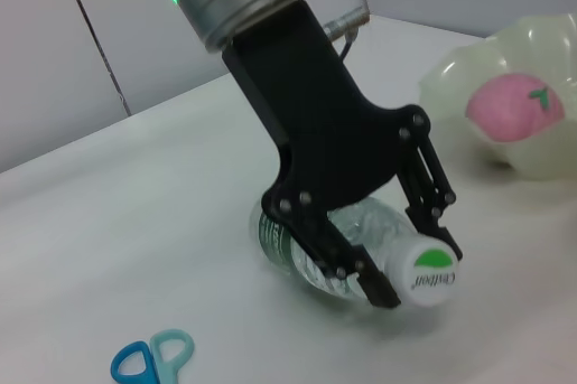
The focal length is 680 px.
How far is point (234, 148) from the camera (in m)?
0.69
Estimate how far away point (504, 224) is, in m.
0.45
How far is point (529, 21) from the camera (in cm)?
57.8
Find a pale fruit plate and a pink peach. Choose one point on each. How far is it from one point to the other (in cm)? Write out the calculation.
Pale fruit plate: pixel (567, 38), depth ≈ 56.8 cm
Pink peach: pixel (510, 105), depth ≈ 47.6 cm
Offset across the image ≈ 10.5 cm
Depth offset = 56.8 − 47.6 = 9.2 cm
Straight-line distance = √(offset across the image² + depth offset²) = √(10.5² + 9.2²) = 14.0 cm
